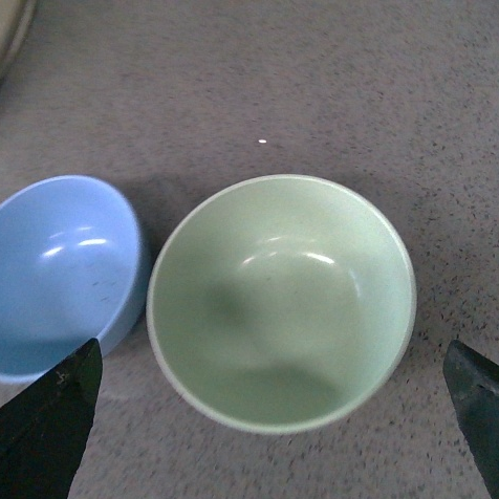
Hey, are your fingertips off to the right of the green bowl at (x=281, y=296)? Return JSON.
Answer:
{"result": false}
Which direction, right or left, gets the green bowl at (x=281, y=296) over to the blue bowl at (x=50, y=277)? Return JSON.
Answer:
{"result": "left"}
